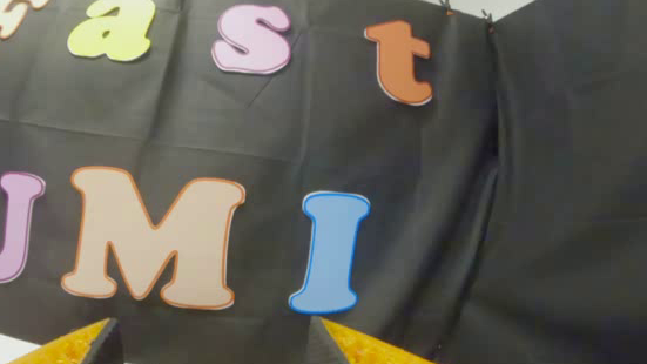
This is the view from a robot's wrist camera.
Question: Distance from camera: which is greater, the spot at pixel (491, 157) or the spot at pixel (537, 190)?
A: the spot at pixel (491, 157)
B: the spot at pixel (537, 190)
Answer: A: the spot at pixel (491, 157)

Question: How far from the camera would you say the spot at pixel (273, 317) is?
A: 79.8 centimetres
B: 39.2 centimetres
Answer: A: 79.8 centimetres

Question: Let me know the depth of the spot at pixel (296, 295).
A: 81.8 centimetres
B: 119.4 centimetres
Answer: A: 81.8 centimetres

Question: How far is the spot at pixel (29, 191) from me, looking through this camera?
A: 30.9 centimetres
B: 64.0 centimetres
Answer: B: 64.0 centimetres

